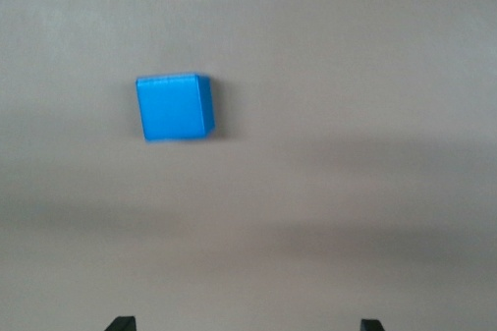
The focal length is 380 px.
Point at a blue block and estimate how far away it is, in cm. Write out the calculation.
Pixel: (175, 102)
Opposite edges: (173, 75), (177, 139)
Size in pixels = sqrt((177 - 173)^2 + (139 - 75)^2) = 64 px
Real size: about 4.9 cm
Distance = focal length * real size / size in pixels = 380 * 4.9 / 64 = 29.1 cm
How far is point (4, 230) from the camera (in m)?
0.376
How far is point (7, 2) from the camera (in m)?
0.316
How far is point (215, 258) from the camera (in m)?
0.387
